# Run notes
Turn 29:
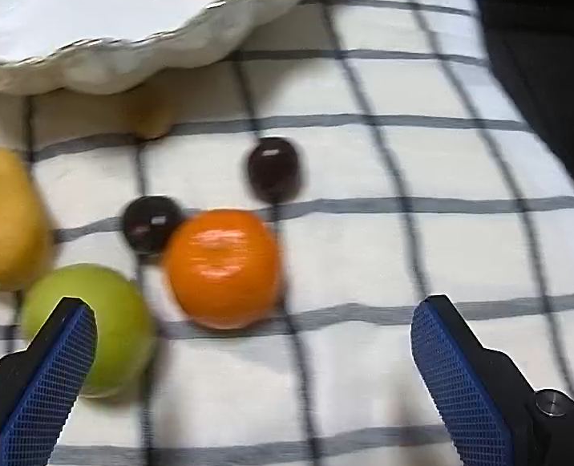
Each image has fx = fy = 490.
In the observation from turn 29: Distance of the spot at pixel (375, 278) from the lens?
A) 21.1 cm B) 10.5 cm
A) 21.1 cm
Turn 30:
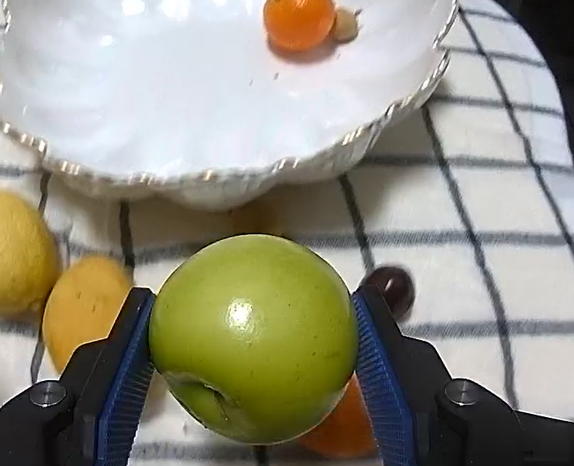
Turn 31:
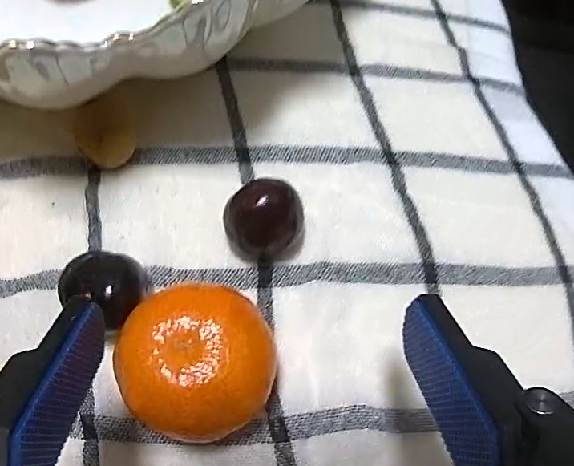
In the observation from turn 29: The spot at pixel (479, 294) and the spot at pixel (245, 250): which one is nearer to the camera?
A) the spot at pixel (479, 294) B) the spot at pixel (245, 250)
B) the spot at pixel (245, 250)
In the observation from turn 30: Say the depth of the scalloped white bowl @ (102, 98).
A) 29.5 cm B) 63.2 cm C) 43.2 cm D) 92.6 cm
A) 29.5 cm
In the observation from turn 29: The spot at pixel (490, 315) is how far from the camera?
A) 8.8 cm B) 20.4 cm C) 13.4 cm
B) 20.4 cm
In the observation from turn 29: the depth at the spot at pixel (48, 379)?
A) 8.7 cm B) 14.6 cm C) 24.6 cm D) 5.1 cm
A) 8.7 cm
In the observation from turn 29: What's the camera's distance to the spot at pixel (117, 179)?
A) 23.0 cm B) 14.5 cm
A) 23.0 cm
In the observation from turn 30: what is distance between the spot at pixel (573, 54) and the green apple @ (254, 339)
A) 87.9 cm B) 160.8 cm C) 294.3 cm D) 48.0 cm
A) 87.9 cm
